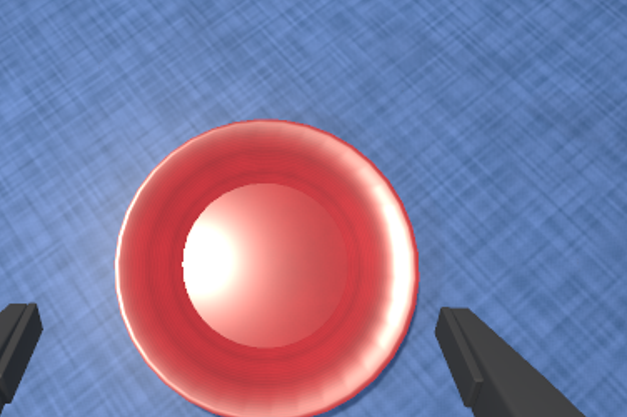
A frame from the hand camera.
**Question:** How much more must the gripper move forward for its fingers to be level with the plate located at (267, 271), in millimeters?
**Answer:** About 157 millimeters.

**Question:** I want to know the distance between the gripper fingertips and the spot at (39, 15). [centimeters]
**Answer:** About 35.0 centimeters.

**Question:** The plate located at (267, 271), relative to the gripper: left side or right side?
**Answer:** Right.

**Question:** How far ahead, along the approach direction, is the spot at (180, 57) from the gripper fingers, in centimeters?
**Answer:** About 28.0 centimeters.

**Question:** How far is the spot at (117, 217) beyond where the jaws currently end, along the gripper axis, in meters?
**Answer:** About 0.190 meters.

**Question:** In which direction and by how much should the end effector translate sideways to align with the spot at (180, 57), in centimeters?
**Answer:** Left by 4.5 centimeters.

